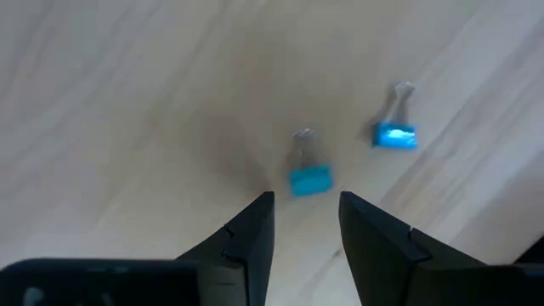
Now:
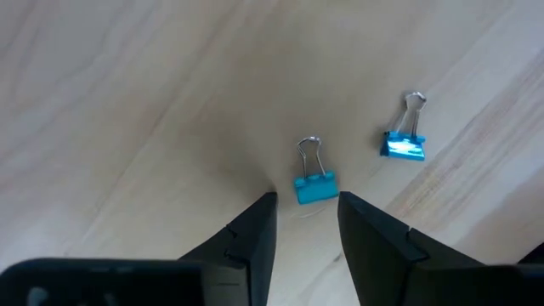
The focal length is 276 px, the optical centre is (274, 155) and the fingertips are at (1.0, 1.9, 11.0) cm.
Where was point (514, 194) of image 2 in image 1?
[510, 182]
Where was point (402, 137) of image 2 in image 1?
[393, 127]
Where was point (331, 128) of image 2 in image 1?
[323, 121]
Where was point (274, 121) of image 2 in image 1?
[267, 115]
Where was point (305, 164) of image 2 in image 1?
[300, 157]
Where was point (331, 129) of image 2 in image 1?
[323, 122]
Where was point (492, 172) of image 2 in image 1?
[487, 159]
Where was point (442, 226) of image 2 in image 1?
[440, 218]
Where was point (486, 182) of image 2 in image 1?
[481, 170]
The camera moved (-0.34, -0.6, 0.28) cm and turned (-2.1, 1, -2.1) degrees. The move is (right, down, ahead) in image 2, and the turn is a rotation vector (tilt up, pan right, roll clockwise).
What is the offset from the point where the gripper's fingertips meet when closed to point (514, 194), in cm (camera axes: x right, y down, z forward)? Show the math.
In image 1: (510, 182)
Lens distortion: small
Corrected for the turn = (510, 182) rotated by (2.1, -1, 2.1) degrees = (500, 180)
Parallax in x = 500 - 514 = -14 px
Pixels from centre = 500 - 274 = 226 px
Depth = (focal length * move right - pixels from centre * move ahead) / parallax = (276 * (-0.34) - 226 * 0.28) / (-14) = (-93.84 - 63.28) / (-14) = -157.12 / (-14) = 11.2 cm
Right of the camera ≈ 9.9 cm
Down from the camera ≈ 1.6 cm
Offset = (right, down, depth) - fingertips = (9.9, 1.6, 11.2) - (1.0, 1.9, 11.0) = (8.9, -0.3, 0.2) cm
Between the fingers? no
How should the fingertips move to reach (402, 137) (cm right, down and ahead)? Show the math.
In image 1: (393, 127)
Lens distortion: small
Corrected for the turn = (393, 127) rotated by (2.1, -1, 2.1) degrees = (389, 121)
Parallax in y = 121 - 137 = -16 px
Pixels from centre = 121 - 155 = -34 px
Depth = (focal length * move down - pixels from centre * move ahead) / parallax = (276 * (-0.6) - (-34) * 0.28) / (-16) = (-165.6 - (-9.52)) / (-16) = -156.08 / (-16) = 9.8 cm
Right of the camera = (x - centre x) * depth / focal length = (402 - 274) * 9.8 / 276 = 4.5 cm
Down from the camera = (y - centre y) * depth / focal length = (137 - 155) * 9.8 / 276 = -0.6 cm
Offset = (right, down, depth) - fingertips = (4.5, -0.6, 9.8) - (1.0, 1.9, 11.0) = (3.5, -2.5, -1.2) cm
Between the fingers? no
